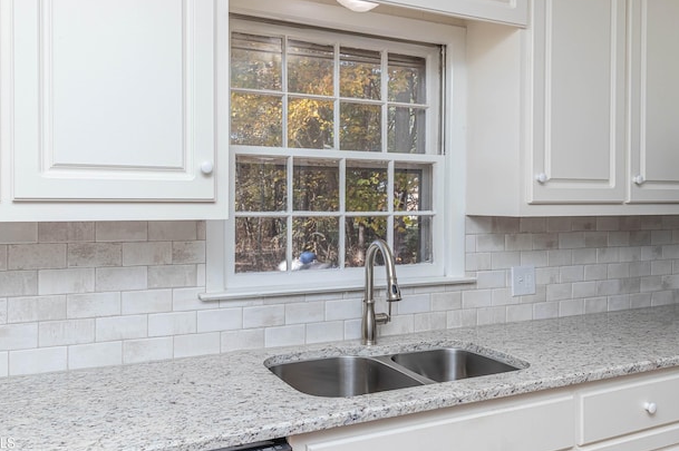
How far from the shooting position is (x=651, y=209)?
2.22 metres

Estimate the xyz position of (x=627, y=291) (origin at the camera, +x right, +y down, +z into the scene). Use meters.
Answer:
(1.29, 0.29, 2.62)

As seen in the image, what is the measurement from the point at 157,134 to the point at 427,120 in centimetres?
115

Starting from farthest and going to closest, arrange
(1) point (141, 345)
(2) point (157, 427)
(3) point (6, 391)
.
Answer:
(1) point (141, 345)
(3) point (6, 391)
(2) point (157, 427)

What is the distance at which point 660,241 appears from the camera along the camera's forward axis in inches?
107

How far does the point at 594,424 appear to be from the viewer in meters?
1.67

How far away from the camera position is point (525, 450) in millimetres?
1553

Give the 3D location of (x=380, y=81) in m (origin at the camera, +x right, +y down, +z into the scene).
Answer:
(0.15, -0.53, 2.15)

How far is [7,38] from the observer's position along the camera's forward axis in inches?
50.1

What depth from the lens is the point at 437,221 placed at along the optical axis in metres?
2.25

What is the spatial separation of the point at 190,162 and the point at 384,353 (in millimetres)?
903

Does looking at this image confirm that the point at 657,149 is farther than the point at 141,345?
Yes

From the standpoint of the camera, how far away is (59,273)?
163cm

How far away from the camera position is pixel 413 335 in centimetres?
209

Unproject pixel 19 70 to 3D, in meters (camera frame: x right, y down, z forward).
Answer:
(-0.71, -0.34, 1.28)

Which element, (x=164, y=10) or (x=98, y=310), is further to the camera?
(x=98, y=310)

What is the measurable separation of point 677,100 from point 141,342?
211 cm

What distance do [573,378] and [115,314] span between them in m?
1.31

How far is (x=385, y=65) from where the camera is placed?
2.15 metres

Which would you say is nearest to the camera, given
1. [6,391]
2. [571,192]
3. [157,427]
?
[157,427]

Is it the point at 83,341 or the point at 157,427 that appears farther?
the point at 83,341

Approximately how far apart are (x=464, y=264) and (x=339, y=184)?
60 centimetres

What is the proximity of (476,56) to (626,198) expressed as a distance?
76 centimetres
